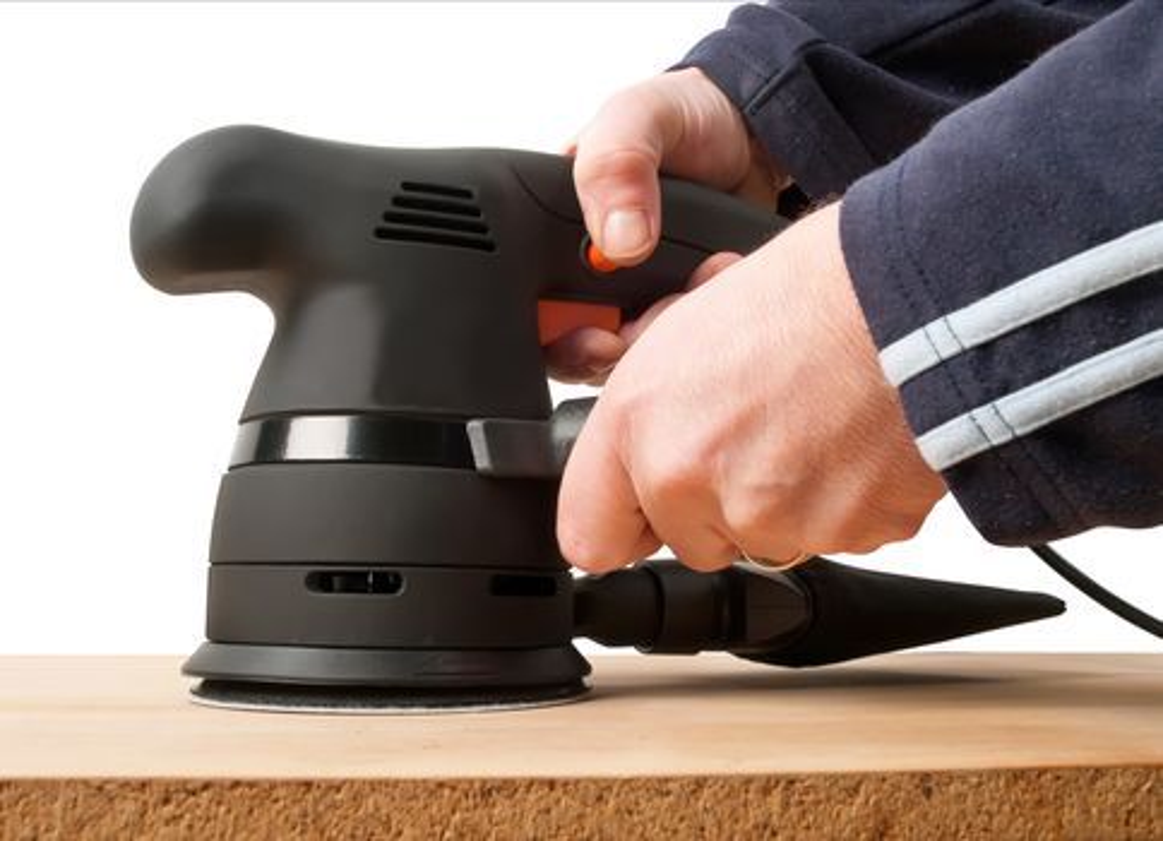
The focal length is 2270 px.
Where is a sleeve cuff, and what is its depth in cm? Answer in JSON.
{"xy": [943, 390], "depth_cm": 59.5}
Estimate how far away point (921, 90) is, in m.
0.963
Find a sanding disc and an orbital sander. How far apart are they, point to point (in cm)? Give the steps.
Sanding disc: at (378, 700), depth ~ 72.1 cm
Orbital sander: at (450, 438), depth ~ 74.3 cm
Difference in the image plane ~ 8.6 cm
Depth difference = 74.3 - 72.1 = 2.2 cm
Total distance = sqrt(difference in the image plane**2 + depth difference**2) = sqrt(8.6**2 + 2.2**2) = 8.9 cm
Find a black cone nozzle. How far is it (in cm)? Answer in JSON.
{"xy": [791, 611], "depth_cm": 83.5}
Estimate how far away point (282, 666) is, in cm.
72.2
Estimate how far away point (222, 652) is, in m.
0.740
